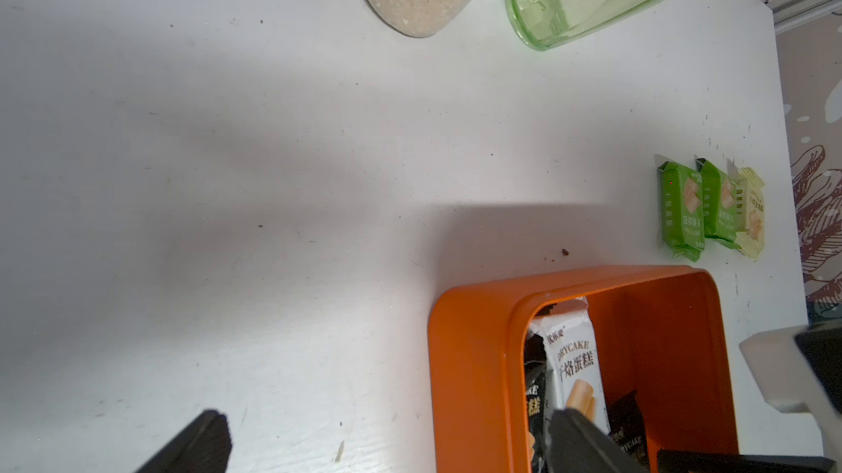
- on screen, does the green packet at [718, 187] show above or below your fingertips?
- above
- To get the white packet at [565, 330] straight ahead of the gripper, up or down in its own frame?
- down
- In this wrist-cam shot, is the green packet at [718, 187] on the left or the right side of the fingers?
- right
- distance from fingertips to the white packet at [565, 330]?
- approx. 0.130 m
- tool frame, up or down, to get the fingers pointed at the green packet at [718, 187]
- down
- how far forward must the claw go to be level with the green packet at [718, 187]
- approx. 0.258 m
